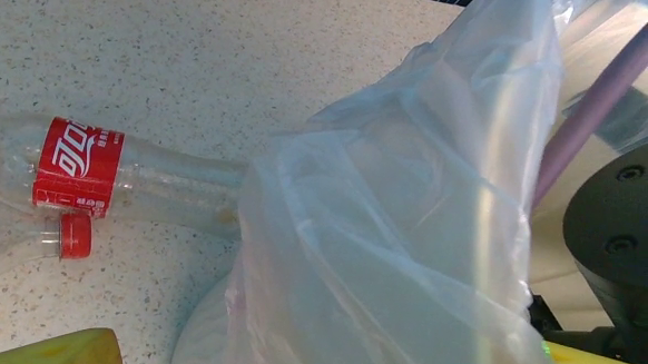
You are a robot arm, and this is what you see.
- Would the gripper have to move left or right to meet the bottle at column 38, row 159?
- left
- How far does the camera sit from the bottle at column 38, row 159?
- 26.7 centimeters
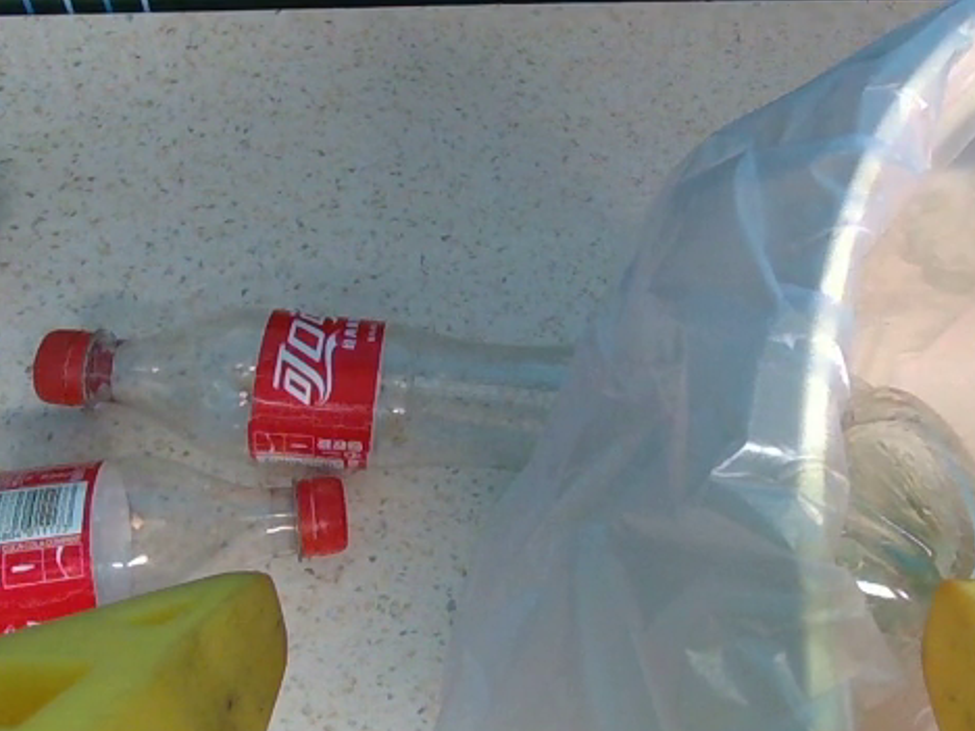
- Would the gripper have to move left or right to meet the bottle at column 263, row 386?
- left
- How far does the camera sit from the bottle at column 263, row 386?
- 30.6 centimeters
